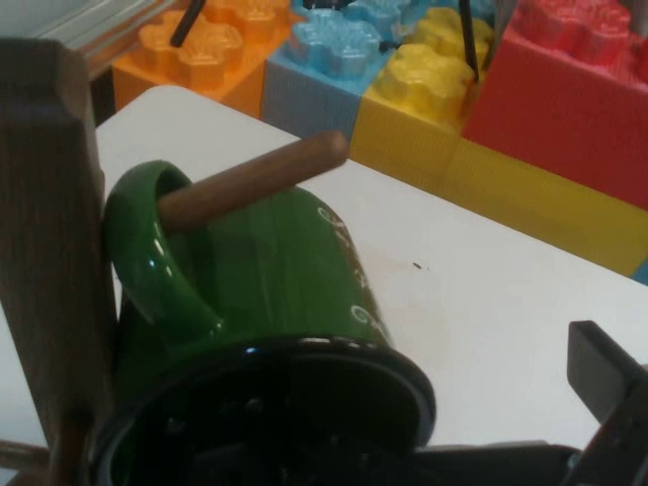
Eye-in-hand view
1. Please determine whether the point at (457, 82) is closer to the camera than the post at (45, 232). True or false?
False.
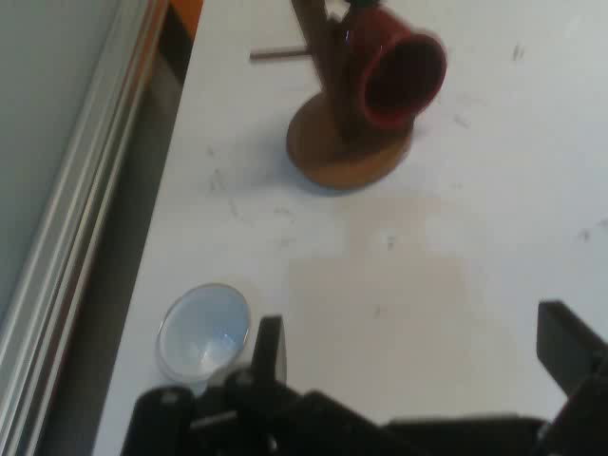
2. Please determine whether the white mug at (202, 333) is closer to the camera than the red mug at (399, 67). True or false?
True.
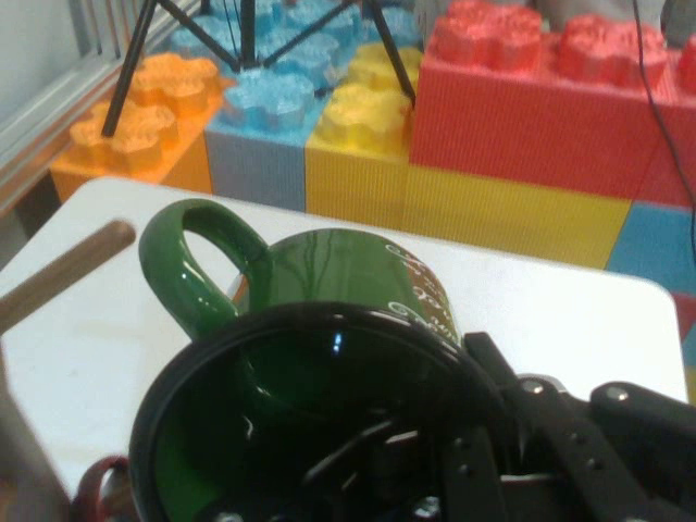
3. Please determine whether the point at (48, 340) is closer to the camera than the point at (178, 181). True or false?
True.
